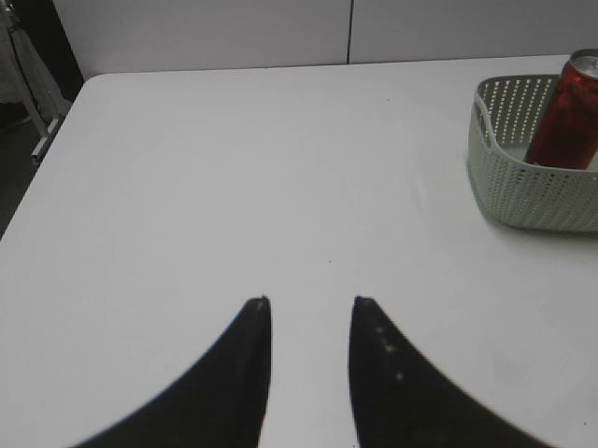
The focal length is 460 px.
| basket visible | True. |
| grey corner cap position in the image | No grey corner cap visible. |
